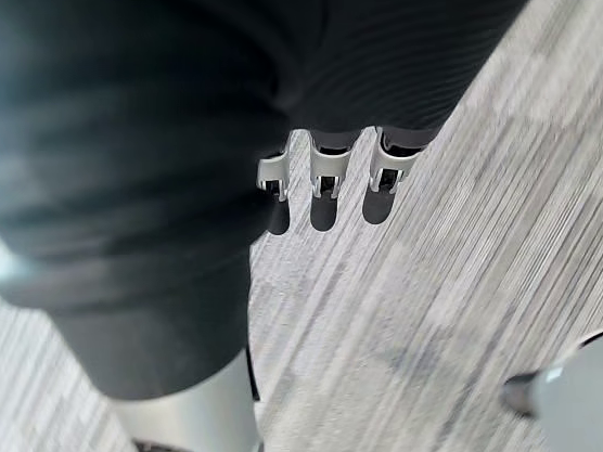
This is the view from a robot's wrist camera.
[request] Which has the larger depth value, the point at (58, 351) or the point at (16, 65)?
a. the point at (16, 65)
b. the point at (58, 351)
[reply] b
[request] Distance from camera to the point at (563, 64): does it exceed 1000 millimeters?
a. Yes
b. No
[reply] b
[request] Tell me the distance between the camera and the point at (434, 113).
a. 90 millimeters
b. 45 millimeters
[reply] a
[request] What's the camera depth reading for the point at (478, 293)?
a. 901 millimeters
b. 550 millimeters
[reply] b
